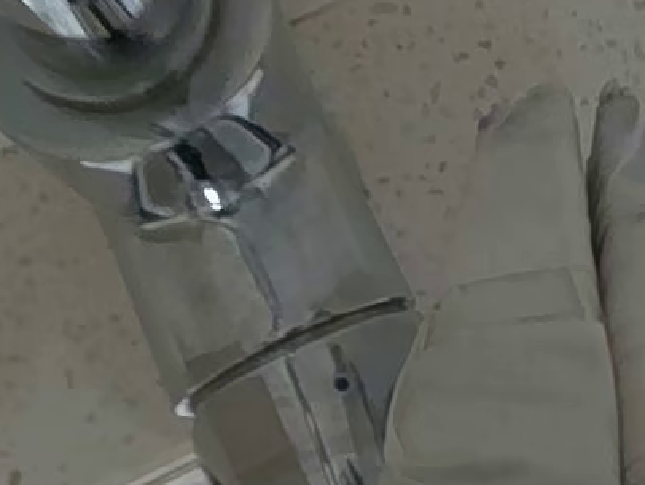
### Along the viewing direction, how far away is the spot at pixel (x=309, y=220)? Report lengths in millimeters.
181

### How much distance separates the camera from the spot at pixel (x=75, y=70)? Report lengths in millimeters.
154

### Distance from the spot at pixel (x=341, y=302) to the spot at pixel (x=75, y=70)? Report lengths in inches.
2.3

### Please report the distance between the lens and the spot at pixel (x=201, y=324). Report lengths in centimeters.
18.2

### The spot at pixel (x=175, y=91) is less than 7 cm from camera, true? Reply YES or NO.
NO.

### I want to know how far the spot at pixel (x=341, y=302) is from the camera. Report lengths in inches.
7.1

